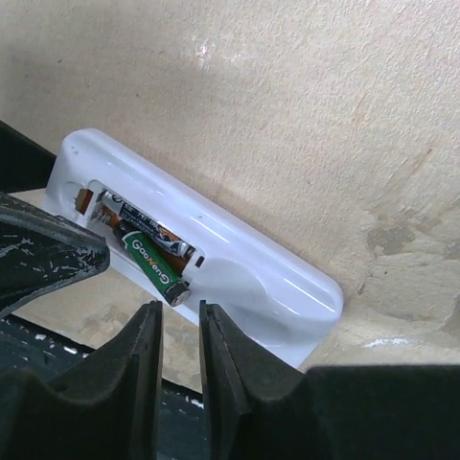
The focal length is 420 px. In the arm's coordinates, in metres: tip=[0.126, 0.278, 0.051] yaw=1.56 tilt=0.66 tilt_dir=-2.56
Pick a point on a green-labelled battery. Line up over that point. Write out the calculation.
Green-labelled battery: pixel (163, 277)
Spot straight below the gripper: (200, 289)
Gap right in the image ≈ -0.013 m
Gap up in the image ≈ 0.007 m
Image right, in the arm's axes = (cos(yaw), sin(yaw)) = (cos(1.56), sin(1.56)) = (0.011, 1.000)
Image up, in the arm's axes = (-sin(yaw), cos(yaw)) = (-1.000, 0.011)
Move = gap right × image right + gap up × image up = -0.013 × (0.011, 1.000) + 0.007 × (-1.000, 0.011) = (-0.007, -0.013) m
Goal = tip + move = (0.126, 0.278) + (-0.007, -0.013) = (0.119, 0.265) m
Distance to move = √((-0.007)² + (-0.013)²) = 0.015 m
Lined up to begin with (within 0.02 m)? 0.015 < 0.02, so yes
